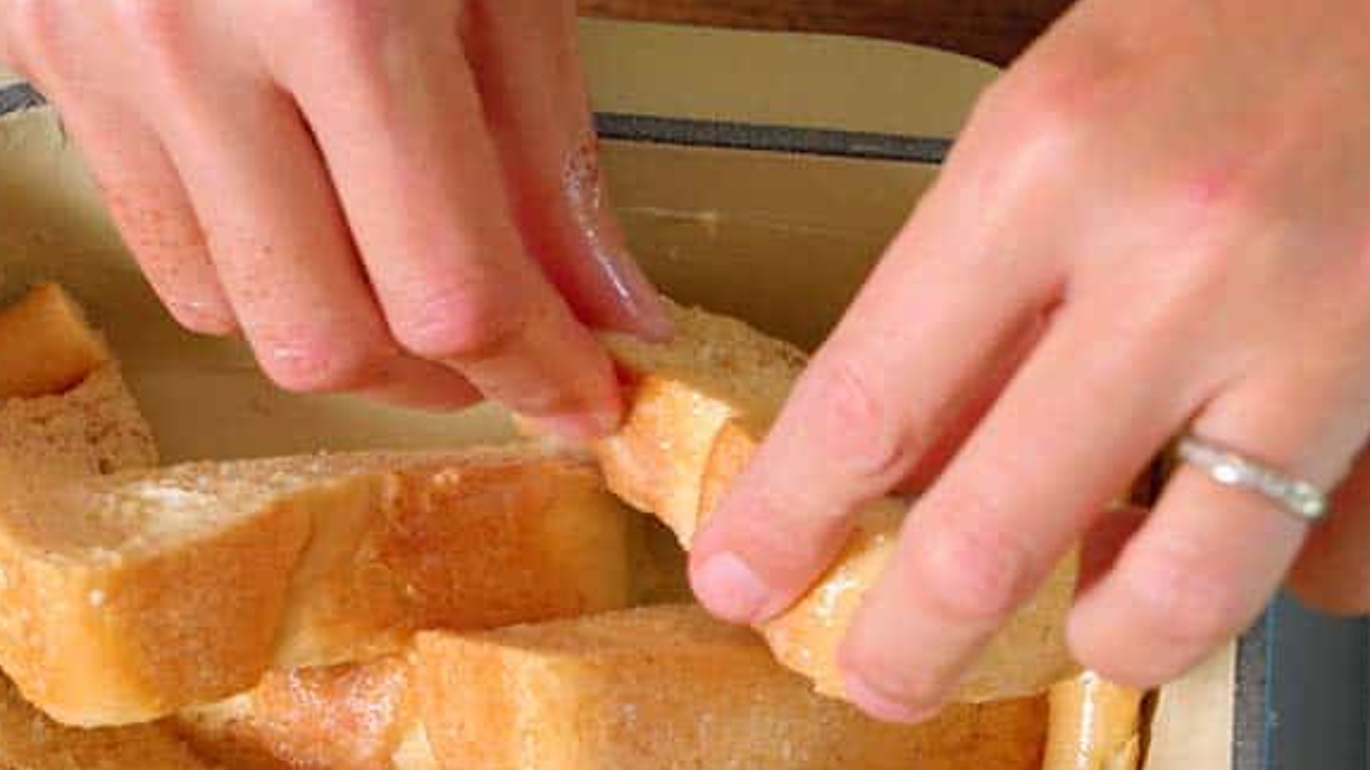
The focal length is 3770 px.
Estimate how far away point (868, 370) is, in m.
0.427
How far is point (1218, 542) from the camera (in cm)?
42.7
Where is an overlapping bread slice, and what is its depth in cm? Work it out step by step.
Position in the image: (606, 735)
Edges: (184, 718), (1042, 742)
Size in pixels = √((1042 − 184)² + (742 − 718)²) = 858 px
True size ≈ 11.5 cm
Depth = focal length × true size / size in pixels = 3770 × 11.5 / 858 = 50.5 cm
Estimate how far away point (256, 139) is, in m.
0.469
